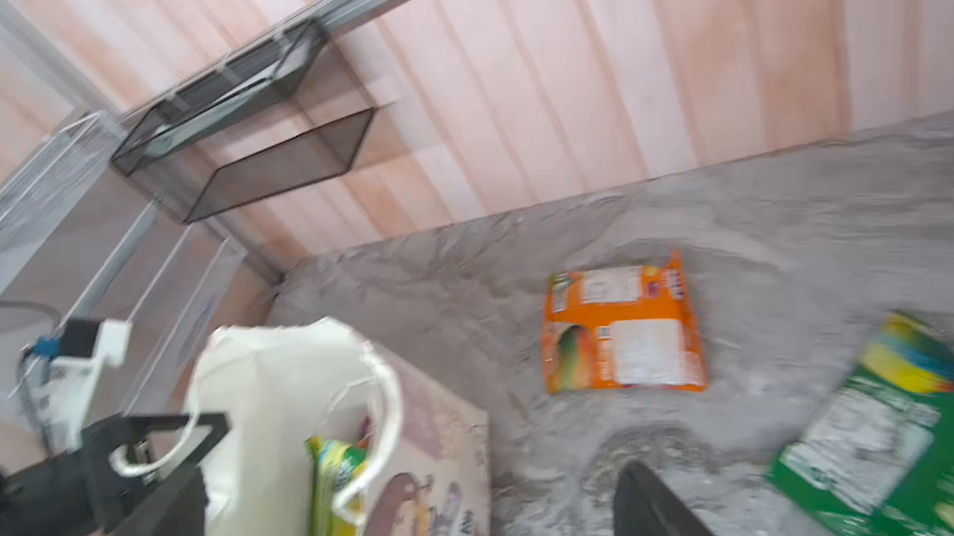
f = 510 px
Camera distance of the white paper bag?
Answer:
approx. 46.8 centimeters
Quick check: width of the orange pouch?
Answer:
approx. 15.6 centimeters
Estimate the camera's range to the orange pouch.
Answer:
approx. 52.3 centimeters
